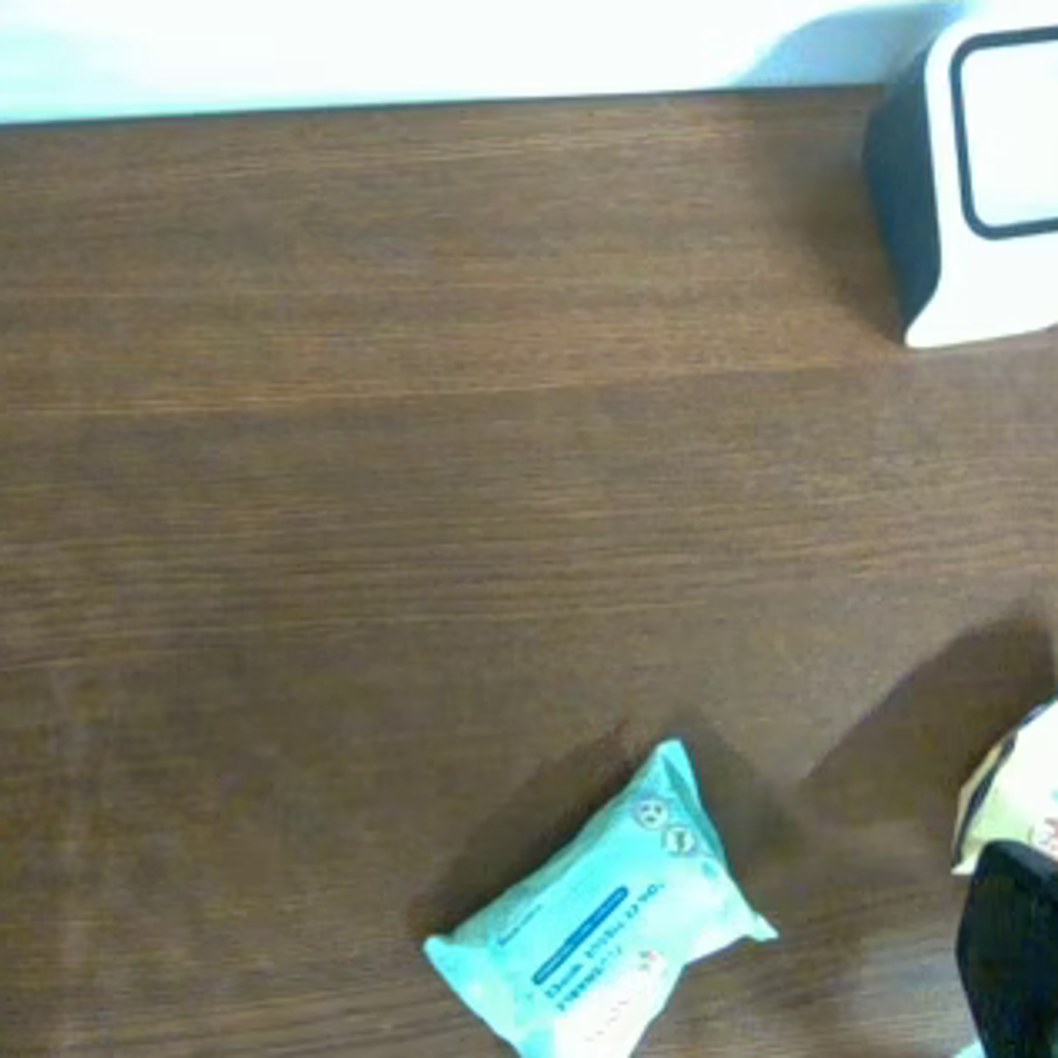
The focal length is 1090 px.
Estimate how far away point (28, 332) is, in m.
0.486
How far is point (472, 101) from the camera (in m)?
0.527
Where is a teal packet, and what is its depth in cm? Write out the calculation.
Position in the image: (562, 962)
Edge pixels: (503, 1033), (722, 848)
Apparent span = √((722 − 503)² + (1033 − 848)²) = 287 px
Physical span ≈ 11.1 cm
Distance = focal length × physical span / apparent span = 1090 × 11.1 / 287 = 42.2 cm
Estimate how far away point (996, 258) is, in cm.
45.3
